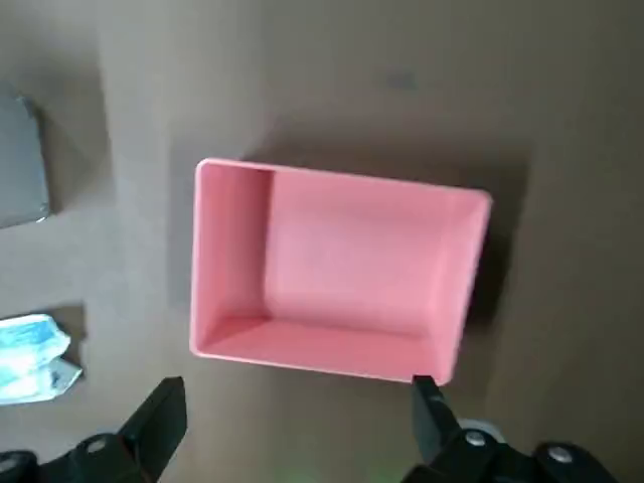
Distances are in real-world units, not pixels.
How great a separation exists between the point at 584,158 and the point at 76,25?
2.192 ft

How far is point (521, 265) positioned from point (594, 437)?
0.307 meters

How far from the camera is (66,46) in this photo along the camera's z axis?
1.635 feet

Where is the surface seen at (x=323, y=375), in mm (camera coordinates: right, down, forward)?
(0, 201, 591)

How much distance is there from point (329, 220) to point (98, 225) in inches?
13.06

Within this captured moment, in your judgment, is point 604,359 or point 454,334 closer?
point 454,334

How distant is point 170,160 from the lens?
1.726 ft

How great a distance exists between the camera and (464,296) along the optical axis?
0.470 m

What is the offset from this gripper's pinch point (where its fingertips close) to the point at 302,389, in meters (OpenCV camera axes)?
(-0.024, 0.171, 0.443)

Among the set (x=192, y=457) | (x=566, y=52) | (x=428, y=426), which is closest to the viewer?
(x=428, y=426)

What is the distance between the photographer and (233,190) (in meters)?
0.501

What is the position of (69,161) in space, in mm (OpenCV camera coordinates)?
(-350, -113, 534)

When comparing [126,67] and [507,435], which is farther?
[507,435]

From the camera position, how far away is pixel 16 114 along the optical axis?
495mm

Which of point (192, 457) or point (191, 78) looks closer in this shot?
point (191, 78)

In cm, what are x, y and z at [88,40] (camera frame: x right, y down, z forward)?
(-30.1, -26.0, 49.5)

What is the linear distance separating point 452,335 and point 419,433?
39.2 centimetres

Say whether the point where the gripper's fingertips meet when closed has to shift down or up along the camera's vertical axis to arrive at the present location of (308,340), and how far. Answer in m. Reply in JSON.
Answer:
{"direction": "down", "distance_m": 0.078}

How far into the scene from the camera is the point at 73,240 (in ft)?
1.846

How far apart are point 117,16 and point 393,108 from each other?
0.367m

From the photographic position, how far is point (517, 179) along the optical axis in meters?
0.505

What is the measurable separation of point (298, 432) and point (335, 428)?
2.37 inches

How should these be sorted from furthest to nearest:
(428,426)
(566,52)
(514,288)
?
(514,288)
(566,52)
(428,426)

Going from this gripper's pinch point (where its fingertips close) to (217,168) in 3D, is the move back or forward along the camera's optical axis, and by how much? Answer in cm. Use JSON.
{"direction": "forward", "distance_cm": 29.3}

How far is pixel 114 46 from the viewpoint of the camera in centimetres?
49.5

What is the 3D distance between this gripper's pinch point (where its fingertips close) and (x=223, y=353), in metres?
0.348

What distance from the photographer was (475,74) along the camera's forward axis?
47.8 cm
